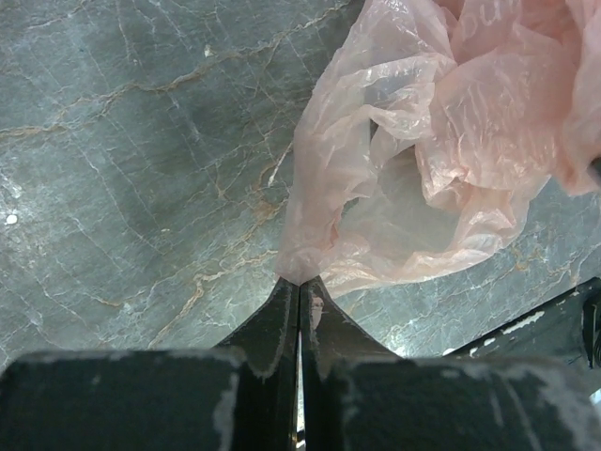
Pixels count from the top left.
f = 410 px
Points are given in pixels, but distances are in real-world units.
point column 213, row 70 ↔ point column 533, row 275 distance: 273 mm
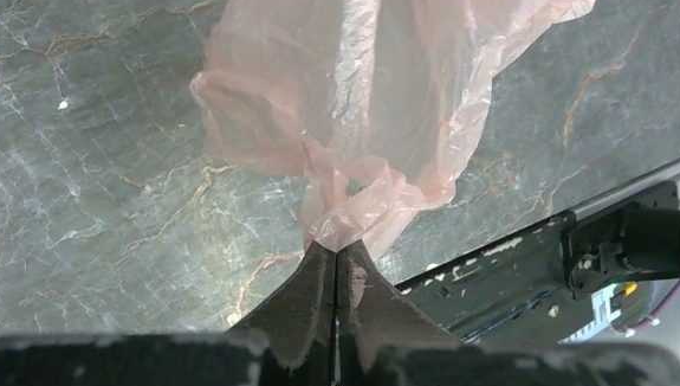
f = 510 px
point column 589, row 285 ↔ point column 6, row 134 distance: 473 mm
